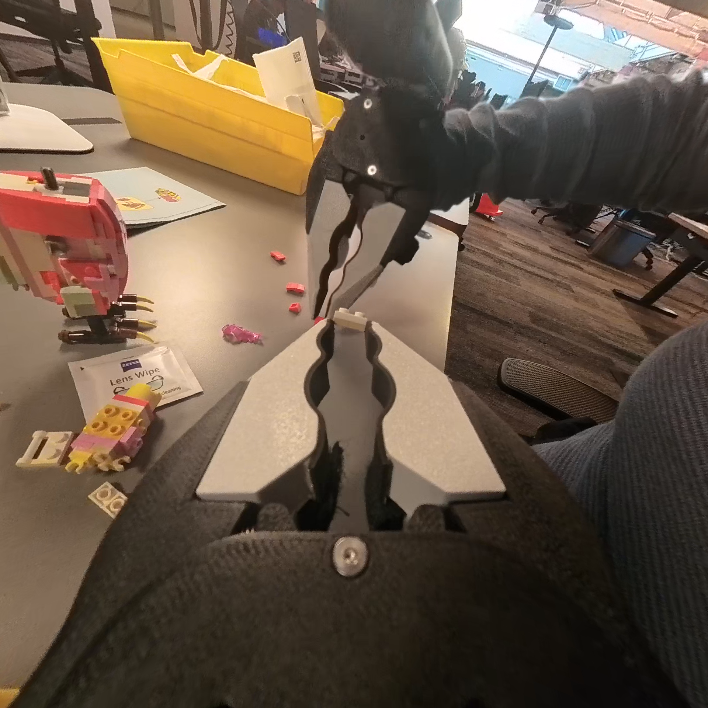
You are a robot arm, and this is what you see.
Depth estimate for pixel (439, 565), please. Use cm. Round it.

Around 5 cm.

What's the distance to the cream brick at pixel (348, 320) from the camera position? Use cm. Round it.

Around 14 cm.

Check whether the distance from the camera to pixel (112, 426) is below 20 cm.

Yes.

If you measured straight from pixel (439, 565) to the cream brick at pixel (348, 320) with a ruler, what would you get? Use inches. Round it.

Around 4 in.

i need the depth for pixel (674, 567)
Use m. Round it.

Around 0.13 m.

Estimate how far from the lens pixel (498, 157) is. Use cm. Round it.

Around 26 cm.

